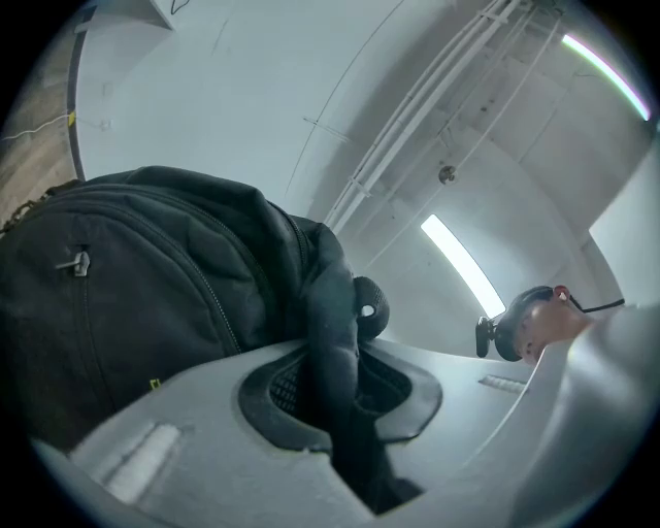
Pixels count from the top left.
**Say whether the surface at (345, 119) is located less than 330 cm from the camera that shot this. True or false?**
true

